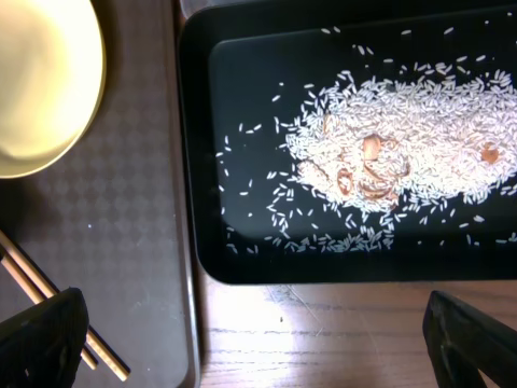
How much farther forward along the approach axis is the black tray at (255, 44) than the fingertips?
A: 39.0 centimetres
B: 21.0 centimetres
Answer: B
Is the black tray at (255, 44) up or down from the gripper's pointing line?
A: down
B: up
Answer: B
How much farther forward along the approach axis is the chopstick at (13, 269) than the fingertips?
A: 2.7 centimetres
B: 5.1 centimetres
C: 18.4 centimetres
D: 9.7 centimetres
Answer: C
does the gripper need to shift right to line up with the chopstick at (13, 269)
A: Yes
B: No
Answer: B
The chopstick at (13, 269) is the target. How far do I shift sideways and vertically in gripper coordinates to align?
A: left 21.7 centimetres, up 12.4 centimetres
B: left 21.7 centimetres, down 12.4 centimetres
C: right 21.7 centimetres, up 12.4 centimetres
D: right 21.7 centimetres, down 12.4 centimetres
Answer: B
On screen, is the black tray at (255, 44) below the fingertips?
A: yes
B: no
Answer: B
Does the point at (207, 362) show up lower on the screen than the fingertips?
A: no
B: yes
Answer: B
